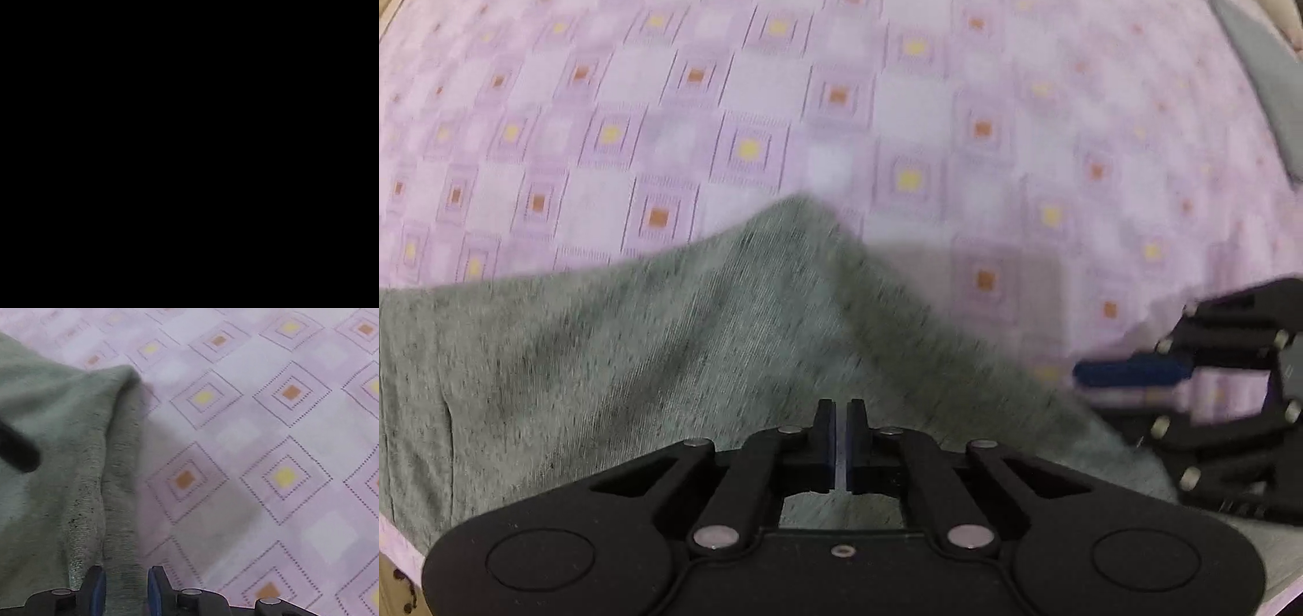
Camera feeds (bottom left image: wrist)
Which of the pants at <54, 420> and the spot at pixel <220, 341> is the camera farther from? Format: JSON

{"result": "spot at pixel <220, 341>"}

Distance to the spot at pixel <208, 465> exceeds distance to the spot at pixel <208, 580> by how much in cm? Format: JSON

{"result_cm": 4.1}

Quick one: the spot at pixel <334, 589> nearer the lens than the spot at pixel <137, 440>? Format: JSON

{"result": true}

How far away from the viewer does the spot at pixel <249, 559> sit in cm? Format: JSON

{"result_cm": 18.2}

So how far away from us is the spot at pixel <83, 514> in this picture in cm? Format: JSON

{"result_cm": 18.2}

